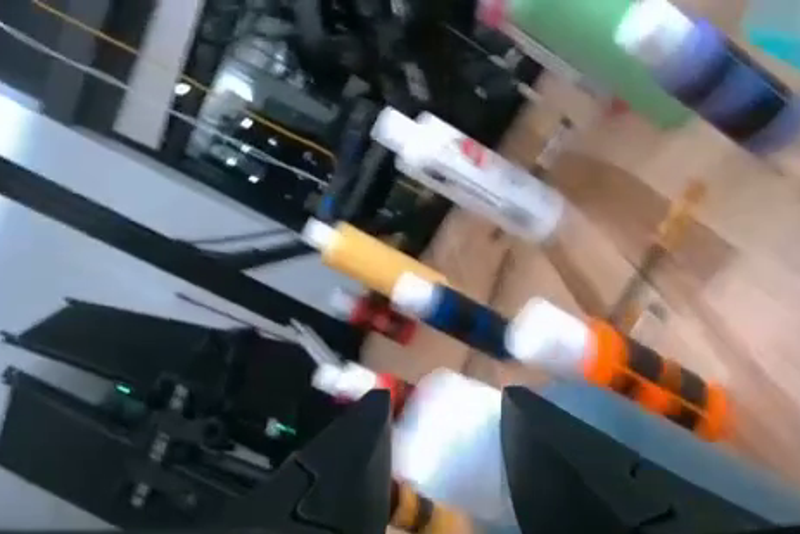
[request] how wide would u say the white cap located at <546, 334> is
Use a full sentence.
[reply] The breadth of the white cap located at <546, 334> is about 33 millimetres.
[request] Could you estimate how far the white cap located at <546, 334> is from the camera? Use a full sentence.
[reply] The white cap located at <546, 334> is at a depth of 218 millimetres.
